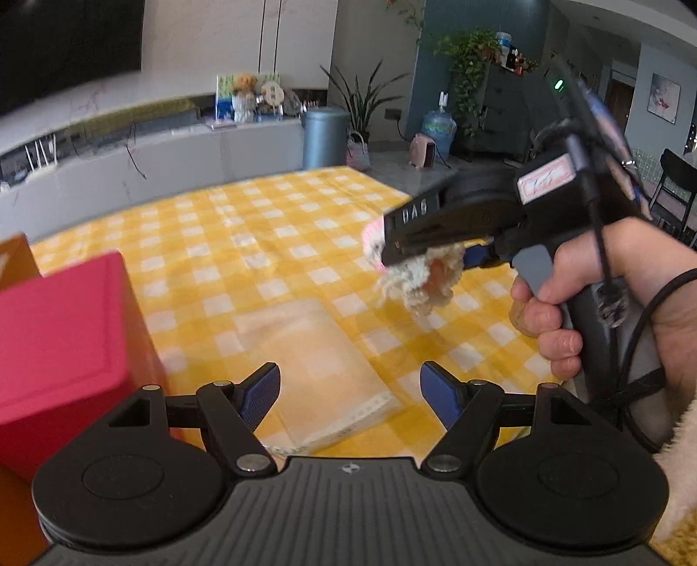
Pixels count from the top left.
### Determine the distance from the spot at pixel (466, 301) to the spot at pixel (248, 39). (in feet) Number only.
6

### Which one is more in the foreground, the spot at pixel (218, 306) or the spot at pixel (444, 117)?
spot at pixel (218, 306)

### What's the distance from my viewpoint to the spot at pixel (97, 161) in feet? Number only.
3

